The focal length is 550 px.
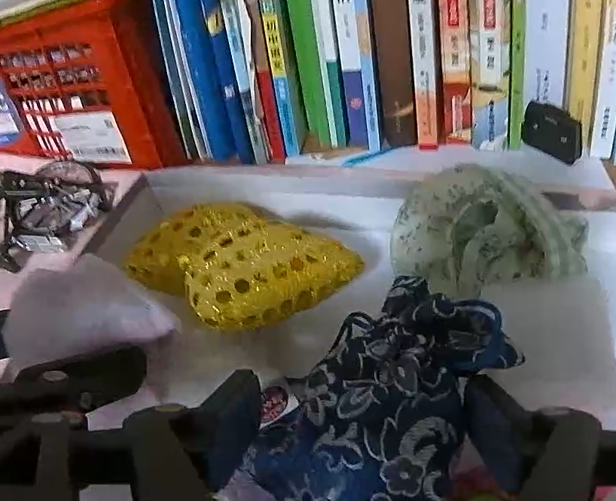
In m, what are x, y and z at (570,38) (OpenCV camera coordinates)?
(0.156, -0.129, 0.297)

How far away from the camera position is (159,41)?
1.115 ft

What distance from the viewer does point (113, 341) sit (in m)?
0.191

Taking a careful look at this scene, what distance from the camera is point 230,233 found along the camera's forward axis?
261 millimetres

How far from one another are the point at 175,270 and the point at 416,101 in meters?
0.191

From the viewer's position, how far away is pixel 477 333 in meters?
0.151

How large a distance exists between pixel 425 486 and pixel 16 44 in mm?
379

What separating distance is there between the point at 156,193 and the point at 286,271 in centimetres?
13.9

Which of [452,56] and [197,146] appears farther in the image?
[197,146]

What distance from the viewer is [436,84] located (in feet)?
1.098

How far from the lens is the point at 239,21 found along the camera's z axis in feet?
1.029

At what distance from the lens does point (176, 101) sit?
14.51 inches

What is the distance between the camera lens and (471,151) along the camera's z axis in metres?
0.363

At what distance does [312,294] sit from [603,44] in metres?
0.229

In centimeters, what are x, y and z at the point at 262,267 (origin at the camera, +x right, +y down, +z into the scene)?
(-1.9, 0.7, 23.9)

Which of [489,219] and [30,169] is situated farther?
[30,169]

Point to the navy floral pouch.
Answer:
(382, 408)

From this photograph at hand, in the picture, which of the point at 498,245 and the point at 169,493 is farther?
the point at 498,245
